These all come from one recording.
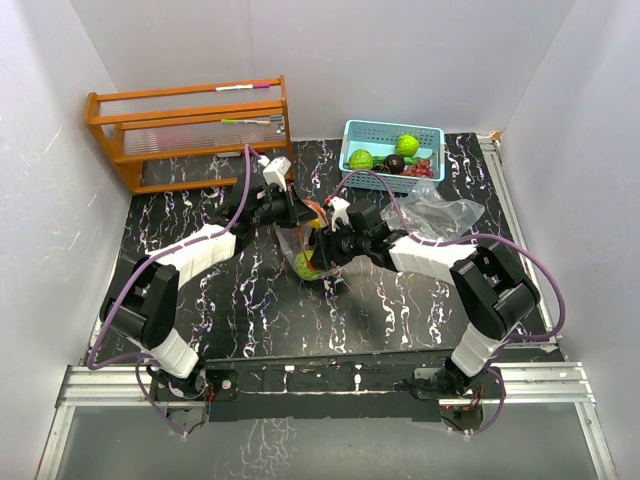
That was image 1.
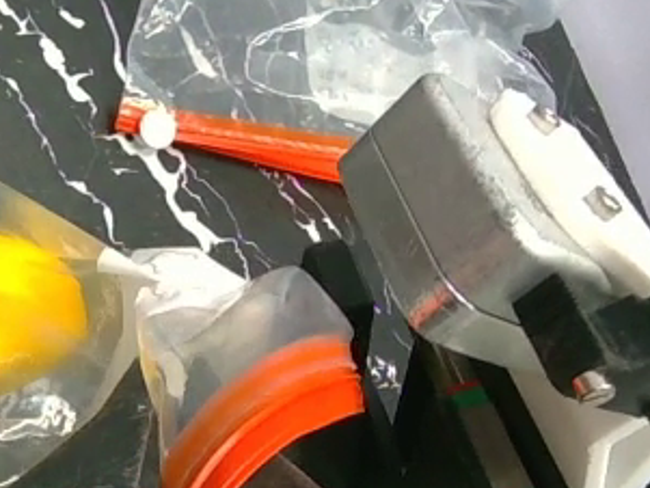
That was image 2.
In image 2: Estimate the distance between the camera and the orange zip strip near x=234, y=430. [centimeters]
about 9.9 cm

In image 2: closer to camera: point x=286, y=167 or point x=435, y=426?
point x=435, y=426

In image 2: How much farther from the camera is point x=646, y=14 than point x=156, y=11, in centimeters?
about 32.0 cm

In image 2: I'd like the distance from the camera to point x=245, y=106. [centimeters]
about 36.5 cm

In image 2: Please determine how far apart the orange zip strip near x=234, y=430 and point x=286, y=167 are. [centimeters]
about 29.6 cm

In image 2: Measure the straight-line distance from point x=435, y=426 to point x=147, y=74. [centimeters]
about 21.1 cm

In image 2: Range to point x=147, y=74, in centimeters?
about 33.6 cm

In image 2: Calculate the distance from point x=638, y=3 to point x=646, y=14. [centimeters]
about 1.0 cm

